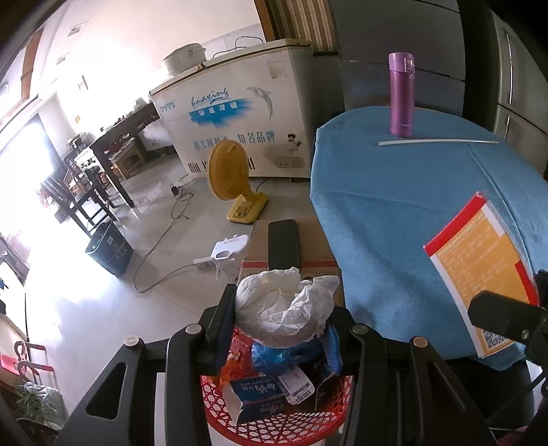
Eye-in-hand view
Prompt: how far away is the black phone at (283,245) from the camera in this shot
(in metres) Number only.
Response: 0.500

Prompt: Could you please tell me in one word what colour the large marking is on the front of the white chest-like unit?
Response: Blue

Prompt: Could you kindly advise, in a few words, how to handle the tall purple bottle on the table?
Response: Grip its sides, keep it upright

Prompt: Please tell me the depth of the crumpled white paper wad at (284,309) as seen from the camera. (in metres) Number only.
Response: 0.092

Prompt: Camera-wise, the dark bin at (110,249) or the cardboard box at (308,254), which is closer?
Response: cardboard box

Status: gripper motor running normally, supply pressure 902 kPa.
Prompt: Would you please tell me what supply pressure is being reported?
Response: The supply pressure is 902 kPa.

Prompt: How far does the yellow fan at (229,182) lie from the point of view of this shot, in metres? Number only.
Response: 1.077

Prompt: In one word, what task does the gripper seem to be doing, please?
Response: Tidying

